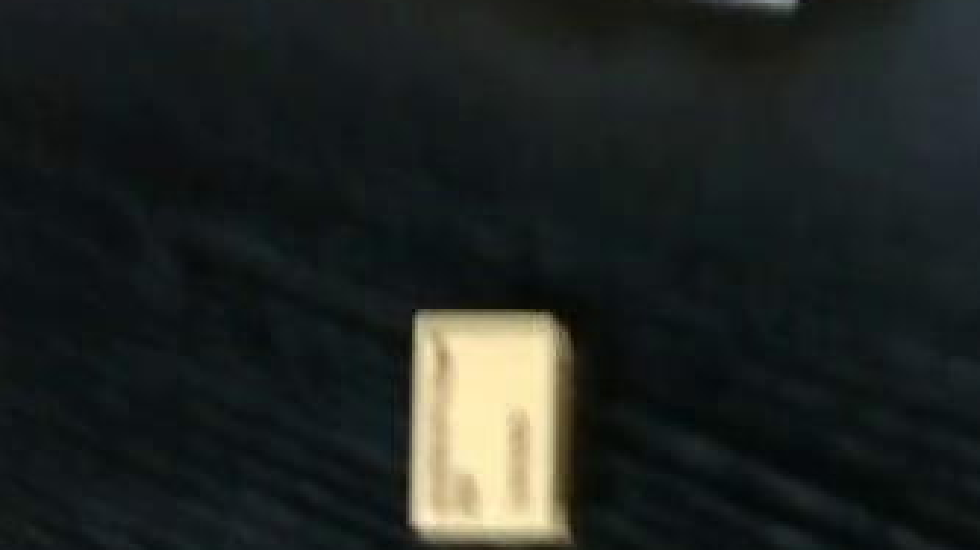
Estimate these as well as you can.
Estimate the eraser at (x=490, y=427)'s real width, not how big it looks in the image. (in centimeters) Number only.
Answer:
2.5
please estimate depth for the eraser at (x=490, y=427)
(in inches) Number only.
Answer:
11.0
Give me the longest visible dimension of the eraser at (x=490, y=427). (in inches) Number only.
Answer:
1.5
